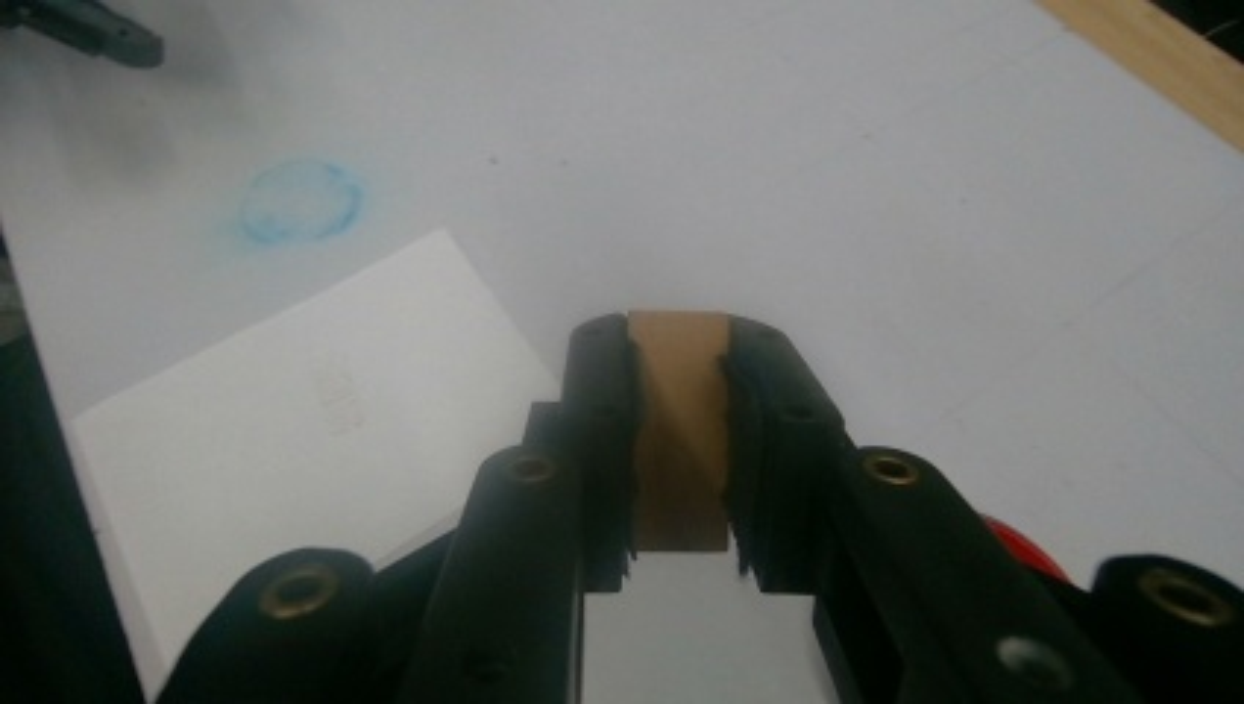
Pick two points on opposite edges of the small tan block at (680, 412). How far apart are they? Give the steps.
Actual span ≈ 3.7 cm
Edge pixels: (680, 312), (680, 550)
Span in the image = 550 − 312 = 238 px
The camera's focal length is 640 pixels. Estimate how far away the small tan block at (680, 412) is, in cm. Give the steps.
Depth = focal length × actual span ÷ span in the image = 640 × 3.7 ÷ 238 = 9.9 cm
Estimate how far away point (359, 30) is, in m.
0.313
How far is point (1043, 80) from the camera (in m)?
0.323
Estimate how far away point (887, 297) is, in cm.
26.0
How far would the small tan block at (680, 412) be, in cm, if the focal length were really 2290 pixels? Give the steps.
Depth = focal length × actual span ÷ span in the image = 2290 × 3.7 ÷ 238 = 35.6 cm
